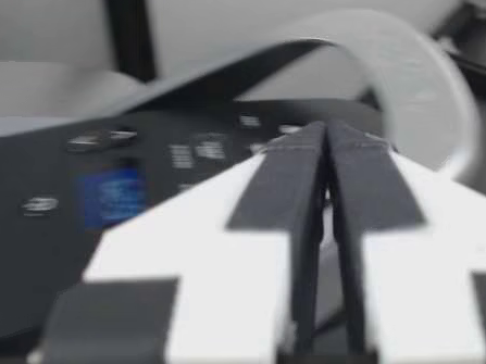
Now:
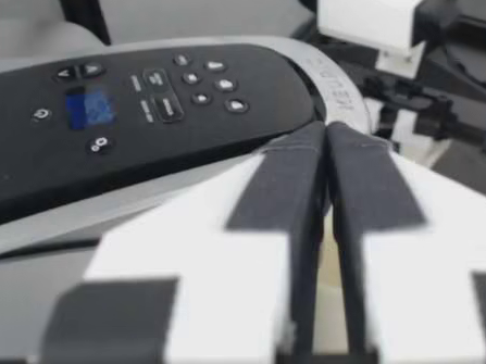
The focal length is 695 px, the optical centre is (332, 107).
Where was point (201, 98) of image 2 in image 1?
hidden
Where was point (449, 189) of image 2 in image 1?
on the gripper
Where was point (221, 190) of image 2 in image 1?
on the gripper
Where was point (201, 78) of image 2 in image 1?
hidden
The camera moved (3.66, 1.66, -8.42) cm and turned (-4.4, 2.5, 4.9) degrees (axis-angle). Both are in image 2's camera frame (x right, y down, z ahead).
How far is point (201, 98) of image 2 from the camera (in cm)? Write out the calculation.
In image 1: hidden, so can't triangulate
Depth by eye ≈ 30.2 cm
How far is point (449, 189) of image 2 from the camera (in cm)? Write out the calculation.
In image 1: it moves with the camera, so can't triangulate
Depth by eye ≈ 8.3 cm
